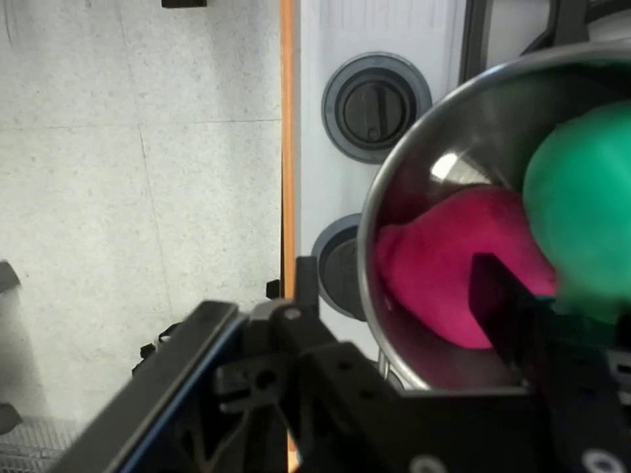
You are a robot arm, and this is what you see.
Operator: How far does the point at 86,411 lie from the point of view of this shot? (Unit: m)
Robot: 1.256 metres
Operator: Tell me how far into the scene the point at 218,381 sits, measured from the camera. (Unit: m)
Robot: 0.110 metres
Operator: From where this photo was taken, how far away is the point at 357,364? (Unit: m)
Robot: 0.095 metres
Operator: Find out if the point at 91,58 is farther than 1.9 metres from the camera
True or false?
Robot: false
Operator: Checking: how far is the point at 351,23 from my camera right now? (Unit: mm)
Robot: 195 millimetres
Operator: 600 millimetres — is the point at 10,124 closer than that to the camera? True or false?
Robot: false
